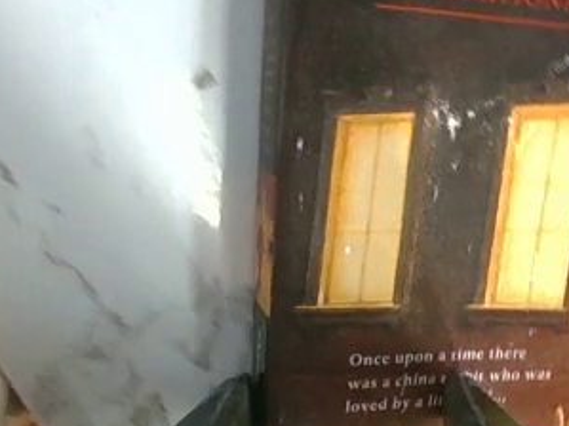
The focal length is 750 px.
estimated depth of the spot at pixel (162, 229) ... 136 millimetres.
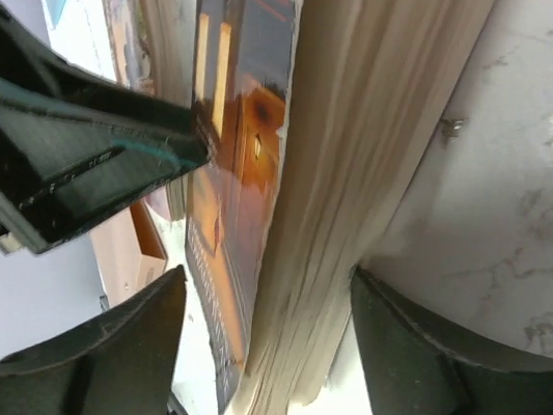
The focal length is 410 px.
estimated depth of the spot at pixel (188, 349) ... 354 millimetres.
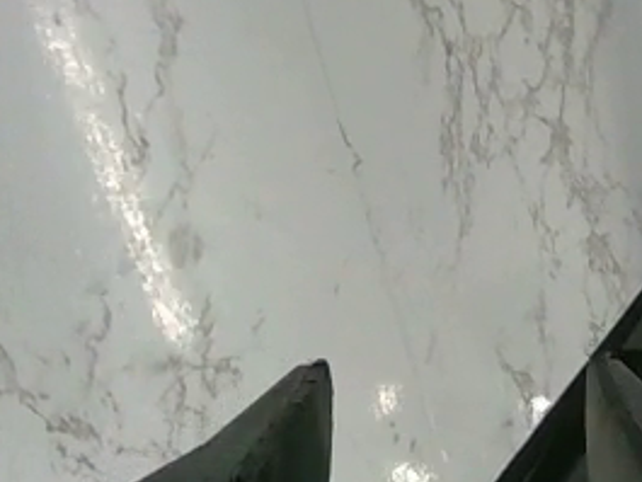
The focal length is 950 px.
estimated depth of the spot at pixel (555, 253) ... 449 millimetres.
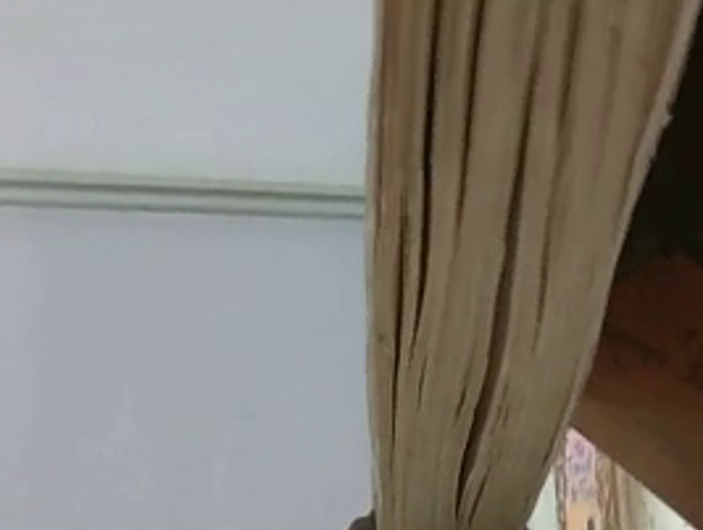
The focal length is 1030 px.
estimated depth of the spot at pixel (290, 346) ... 1091 millimetres.
